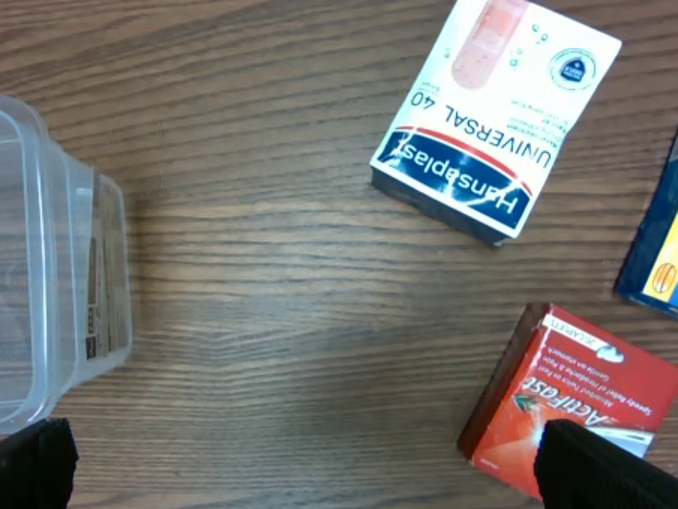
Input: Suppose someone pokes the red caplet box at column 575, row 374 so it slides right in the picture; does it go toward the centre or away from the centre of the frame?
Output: away from the centre
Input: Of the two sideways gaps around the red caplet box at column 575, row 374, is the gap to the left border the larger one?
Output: yes
